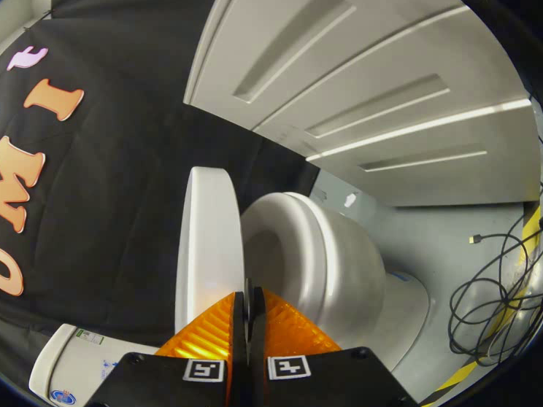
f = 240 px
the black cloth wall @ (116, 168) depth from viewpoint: 80.8 centimetres
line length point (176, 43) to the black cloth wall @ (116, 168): 70.3 centimetres
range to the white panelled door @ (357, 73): 19.0 centimetres
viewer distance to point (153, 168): 88.6 centimetres
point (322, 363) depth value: 6.7 centimetres
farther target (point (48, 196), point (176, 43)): point (176, 43)
